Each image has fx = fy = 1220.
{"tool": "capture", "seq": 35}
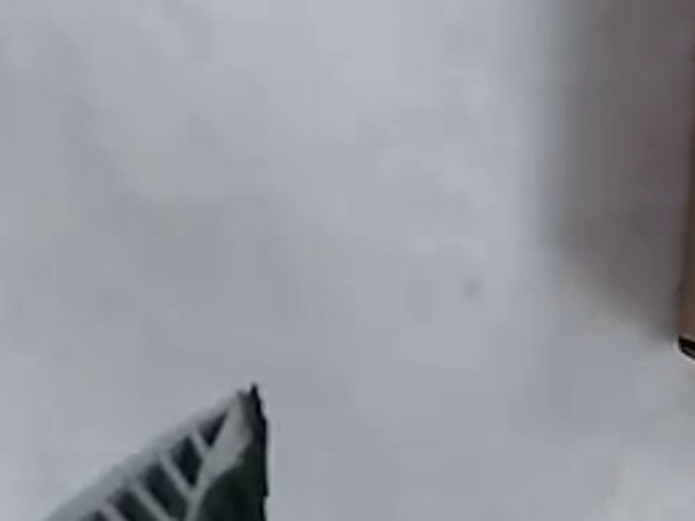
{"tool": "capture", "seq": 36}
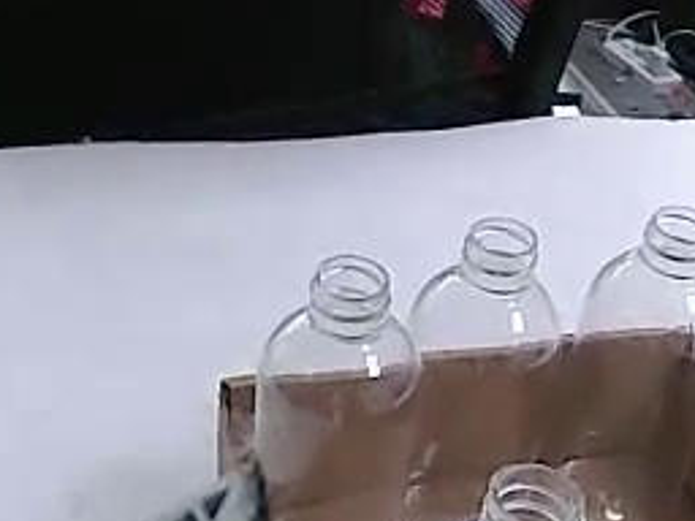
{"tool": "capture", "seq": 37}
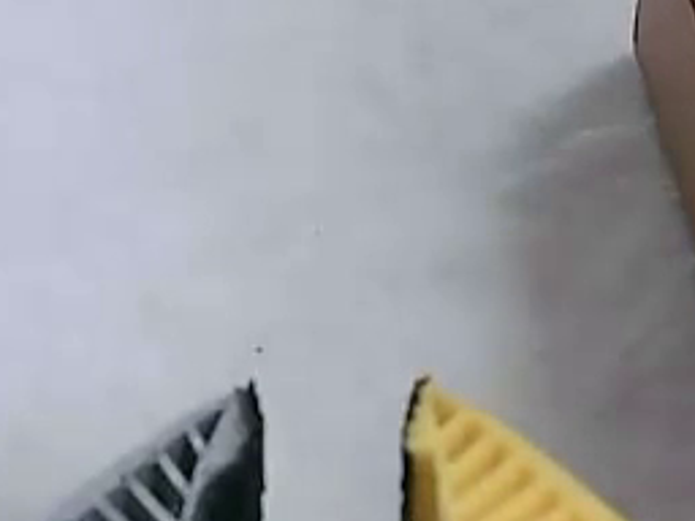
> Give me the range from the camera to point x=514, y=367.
24.7 cm
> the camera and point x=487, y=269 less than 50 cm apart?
yes
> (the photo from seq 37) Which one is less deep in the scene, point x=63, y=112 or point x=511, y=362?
point x=511, y=362
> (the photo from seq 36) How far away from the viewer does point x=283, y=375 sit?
29.8 cm
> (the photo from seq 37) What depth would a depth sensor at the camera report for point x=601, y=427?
24.1 cm
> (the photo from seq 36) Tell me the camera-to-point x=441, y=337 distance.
31.9 cm
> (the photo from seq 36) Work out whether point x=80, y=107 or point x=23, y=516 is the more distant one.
point x=80, y=107
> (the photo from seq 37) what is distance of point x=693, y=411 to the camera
24.1 cm
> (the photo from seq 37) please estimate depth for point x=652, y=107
27.3 cm
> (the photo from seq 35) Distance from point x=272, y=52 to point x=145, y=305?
6.6 cm
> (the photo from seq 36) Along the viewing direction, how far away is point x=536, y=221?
53.4 cm
